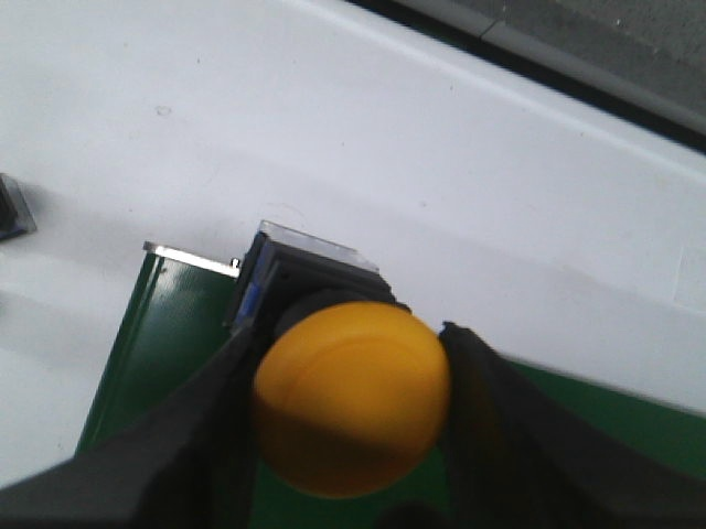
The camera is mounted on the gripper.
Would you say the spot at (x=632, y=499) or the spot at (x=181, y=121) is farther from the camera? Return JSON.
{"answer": "spot at (x=181, y=121)"}
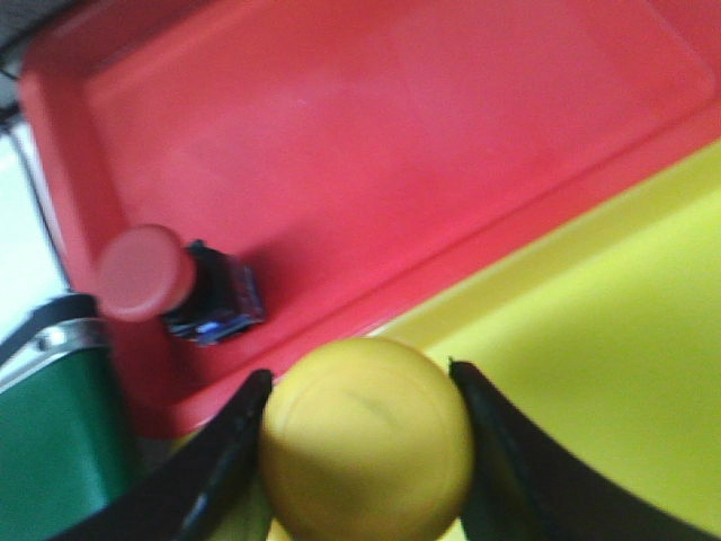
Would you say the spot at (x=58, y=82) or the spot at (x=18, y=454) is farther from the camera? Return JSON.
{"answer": "spot at (x=58, y=82)"}
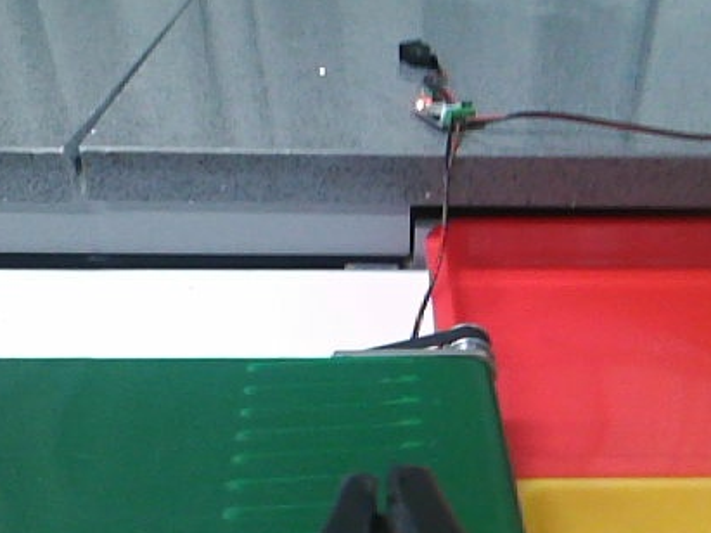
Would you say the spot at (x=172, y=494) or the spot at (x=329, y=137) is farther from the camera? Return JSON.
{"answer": "spot at (x=329, y=137)"}
